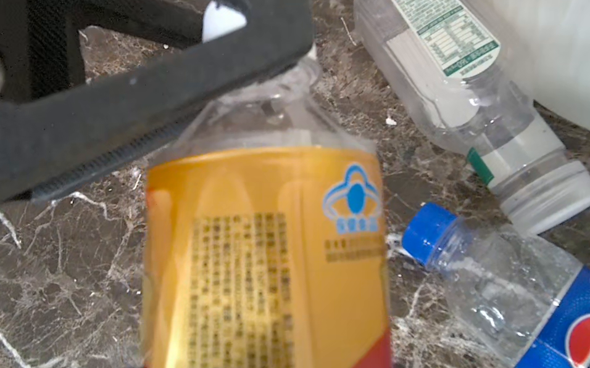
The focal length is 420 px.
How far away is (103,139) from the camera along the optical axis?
70 mm

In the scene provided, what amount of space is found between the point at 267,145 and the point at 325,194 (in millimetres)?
13

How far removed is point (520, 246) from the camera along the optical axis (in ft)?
0.661

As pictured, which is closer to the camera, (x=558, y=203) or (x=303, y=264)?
(x=303, y=264)

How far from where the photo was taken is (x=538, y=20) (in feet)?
0.674

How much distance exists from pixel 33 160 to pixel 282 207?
42mm

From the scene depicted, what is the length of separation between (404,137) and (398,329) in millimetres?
110

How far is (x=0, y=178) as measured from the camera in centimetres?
6.1

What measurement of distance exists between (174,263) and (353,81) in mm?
245

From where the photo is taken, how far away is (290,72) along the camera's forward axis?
0.309 ft

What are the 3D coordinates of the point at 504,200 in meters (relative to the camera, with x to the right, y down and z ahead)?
(0.104, 0.007, 0.220)

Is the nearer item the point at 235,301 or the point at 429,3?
the point at 235,301

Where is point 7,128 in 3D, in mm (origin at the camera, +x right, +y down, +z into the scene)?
(-46, -8, 62)

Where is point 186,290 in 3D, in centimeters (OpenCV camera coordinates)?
(-1.9, 1.7, 7.3)

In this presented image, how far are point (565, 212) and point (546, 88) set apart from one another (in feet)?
0.254

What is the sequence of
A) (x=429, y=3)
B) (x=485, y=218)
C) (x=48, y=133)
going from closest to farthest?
(x=48, y=133), (x=429, y=3), (x=485, y=218)

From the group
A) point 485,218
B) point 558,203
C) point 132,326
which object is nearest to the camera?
point 558,203

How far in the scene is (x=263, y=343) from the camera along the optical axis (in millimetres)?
71

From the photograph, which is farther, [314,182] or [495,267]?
[495,267]

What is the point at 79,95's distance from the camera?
6.8cm

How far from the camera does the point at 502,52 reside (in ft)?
0.707

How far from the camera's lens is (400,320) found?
24.8cm
